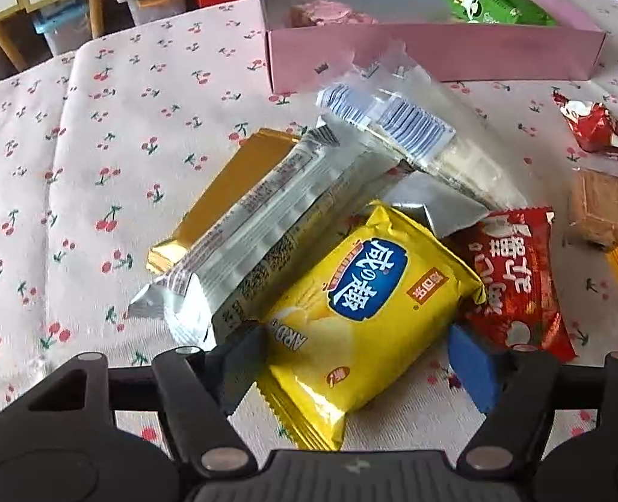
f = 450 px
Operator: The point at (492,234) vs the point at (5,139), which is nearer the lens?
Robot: the point at (492,234)
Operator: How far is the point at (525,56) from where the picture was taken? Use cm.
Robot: 25.9 centimeters
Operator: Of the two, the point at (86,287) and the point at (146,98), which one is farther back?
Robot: the point at (146,98)
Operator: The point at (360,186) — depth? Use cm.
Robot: 19.1 centimeters
